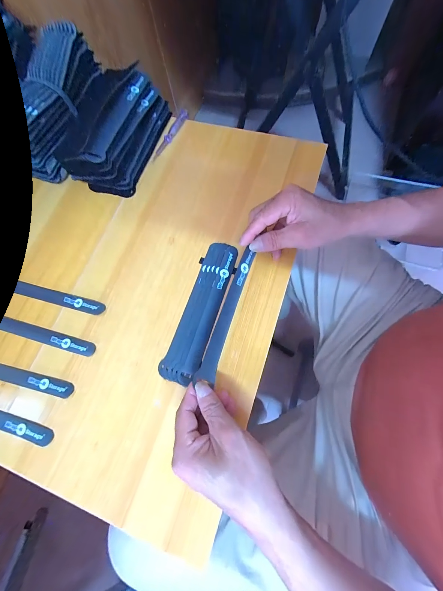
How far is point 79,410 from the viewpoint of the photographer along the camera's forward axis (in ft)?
1.012

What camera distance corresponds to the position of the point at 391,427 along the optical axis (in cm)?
24.3

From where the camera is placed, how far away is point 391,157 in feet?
2.837

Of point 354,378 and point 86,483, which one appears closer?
point 86,483

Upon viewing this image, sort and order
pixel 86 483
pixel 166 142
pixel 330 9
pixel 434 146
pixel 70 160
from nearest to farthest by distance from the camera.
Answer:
pixel 86 483, pixel 70 160, pixel 166 142, pixel 330 9, pixel 434 146

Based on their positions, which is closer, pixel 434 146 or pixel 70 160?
pixel 70 160

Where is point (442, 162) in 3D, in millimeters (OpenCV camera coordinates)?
(780, -469, 844)

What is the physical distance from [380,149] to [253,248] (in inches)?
34.42

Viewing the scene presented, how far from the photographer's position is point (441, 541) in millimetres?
201

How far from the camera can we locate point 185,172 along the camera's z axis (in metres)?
0.427

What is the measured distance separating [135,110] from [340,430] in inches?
22.72

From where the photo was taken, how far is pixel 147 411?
0.989 ft

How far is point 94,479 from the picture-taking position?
28.1 cm

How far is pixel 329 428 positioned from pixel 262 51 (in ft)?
3.162

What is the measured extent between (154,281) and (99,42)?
0.718 meters

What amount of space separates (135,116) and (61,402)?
44.2 centimetres

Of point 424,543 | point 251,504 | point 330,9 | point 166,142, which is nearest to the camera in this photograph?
point 251,504

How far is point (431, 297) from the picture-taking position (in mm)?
361

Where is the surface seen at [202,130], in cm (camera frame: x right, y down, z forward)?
(-3.4, -29.5, 42.8)

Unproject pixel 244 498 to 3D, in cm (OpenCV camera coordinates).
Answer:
(1.8, 16.0, 18.9)

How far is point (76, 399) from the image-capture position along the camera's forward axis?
12.30 inches

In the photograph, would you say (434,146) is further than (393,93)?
Yes

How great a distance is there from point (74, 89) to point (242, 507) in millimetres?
575
